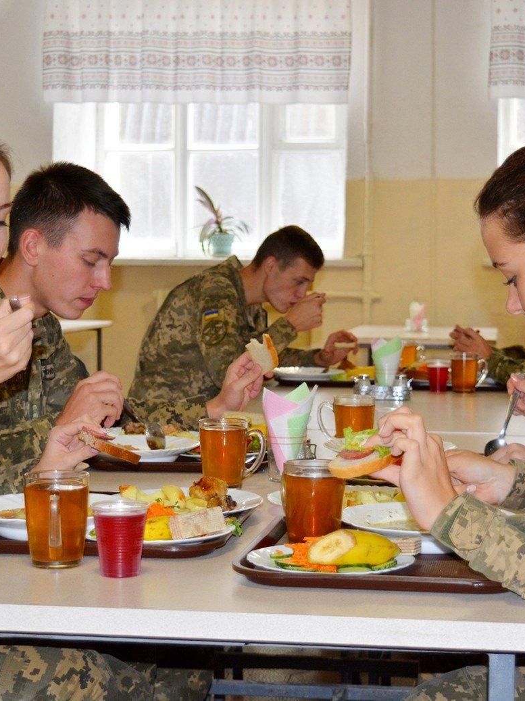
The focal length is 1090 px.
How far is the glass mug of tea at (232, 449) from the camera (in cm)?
191.0
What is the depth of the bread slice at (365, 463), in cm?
146.2
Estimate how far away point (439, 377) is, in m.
3.482
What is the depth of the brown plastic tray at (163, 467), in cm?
213.1
